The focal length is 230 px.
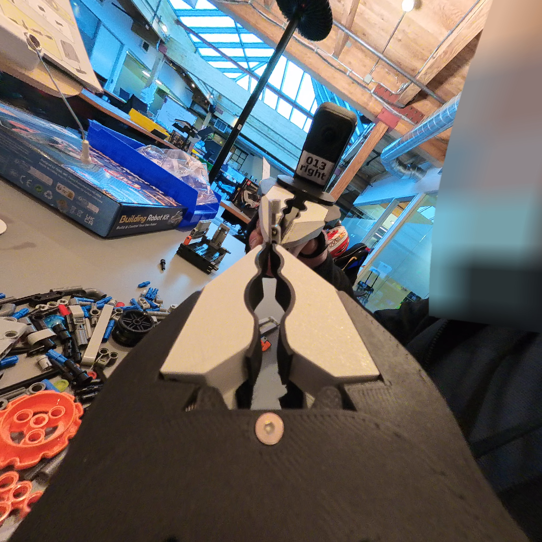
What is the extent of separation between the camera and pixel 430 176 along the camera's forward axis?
404.0cm

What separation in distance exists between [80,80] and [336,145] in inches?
10.70

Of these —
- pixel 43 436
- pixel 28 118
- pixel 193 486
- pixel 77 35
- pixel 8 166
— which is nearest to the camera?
pixel 193 486

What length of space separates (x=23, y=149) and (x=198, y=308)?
42.1 cm

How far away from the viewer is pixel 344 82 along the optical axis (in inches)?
144.15

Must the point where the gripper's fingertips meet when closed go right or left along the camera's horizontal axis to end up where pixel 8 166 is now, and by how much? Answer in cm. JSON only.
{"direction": "left", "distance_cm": 36.0}

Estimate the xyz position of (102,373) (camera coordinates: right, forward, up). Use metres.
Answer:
(-0.129, 0.175, -0.079)

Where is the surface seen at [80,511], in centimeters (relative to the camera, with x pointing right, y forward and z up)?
(-3.2, 3.9, -4.1)

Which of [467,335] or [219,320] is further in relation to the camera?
[467,335]

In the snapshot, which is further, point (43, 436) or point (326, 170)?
point (326, 170)

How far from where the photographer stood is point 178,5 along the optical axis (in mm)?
4877

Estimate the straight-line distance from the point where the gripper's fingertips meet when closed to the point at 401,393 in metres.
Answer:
0.109

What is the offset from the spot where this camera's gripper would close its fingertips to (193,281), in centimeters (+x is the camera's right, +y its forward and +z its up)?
(-13.0, 22.7, -3.4)

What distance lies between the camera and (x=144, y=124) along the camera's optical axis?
2.345m

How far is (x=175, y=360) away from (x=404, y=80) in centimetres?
492.1

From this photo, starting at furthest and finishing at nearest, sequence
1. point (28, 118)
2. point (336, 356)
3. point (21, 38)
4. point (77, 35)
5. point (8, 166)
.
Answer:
1. point (28, 118)
2. point (8, 166)
3. point (77, 35)
4. point (21, 38)
5. point (336, 356)

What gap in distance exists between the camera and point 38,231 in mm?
269

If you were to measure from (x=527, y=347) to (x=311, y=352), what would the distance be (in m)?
0.293

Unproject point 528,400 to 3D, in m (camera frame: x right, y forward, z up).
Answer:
(0.222, 0.196, -0.111)

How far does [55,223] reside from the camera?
0.982ft

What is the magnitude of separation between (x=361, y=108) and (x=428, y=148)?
126.7cm

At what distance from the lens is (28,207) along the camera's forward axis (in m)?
0.297

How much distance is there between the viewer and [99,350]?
184 mm

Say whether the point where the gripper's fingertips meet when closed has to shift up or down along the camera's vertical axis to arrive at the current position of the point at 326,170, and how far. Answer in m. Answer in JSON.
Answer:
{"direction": "up", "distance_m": 0.102}

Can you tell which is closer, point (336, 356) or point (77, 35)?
point (336, 356)

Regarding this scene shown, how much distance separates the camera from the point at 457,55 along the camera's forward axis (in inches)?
105.06

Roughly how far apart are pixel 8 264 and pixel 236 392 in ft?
0.800
